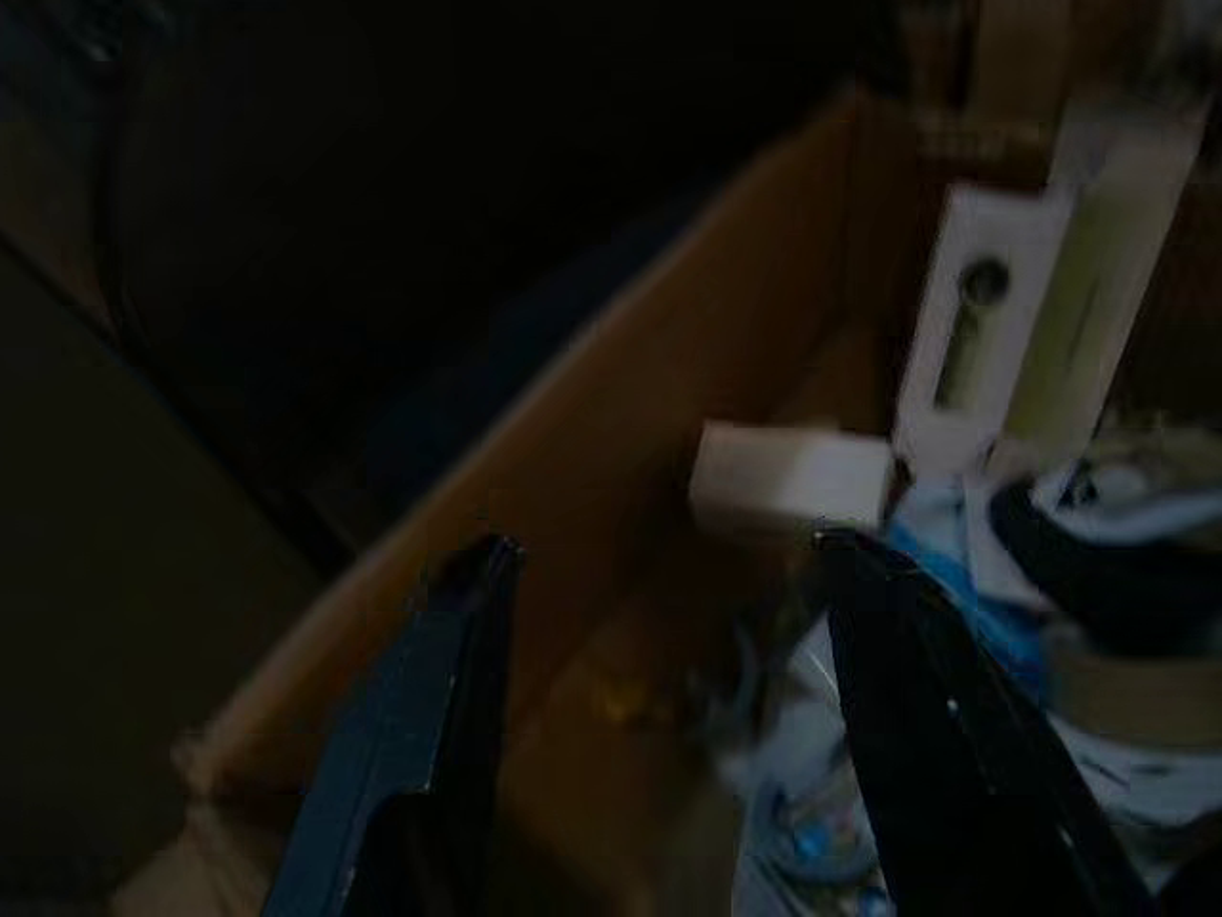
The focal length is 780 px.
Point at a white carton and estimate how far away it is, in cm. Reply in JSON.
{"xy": [793, 480], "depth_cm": 36.3}
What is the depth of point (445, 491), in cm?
25.4
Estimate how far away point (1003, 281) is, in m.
0.345
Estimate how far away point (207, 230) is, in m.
0.310
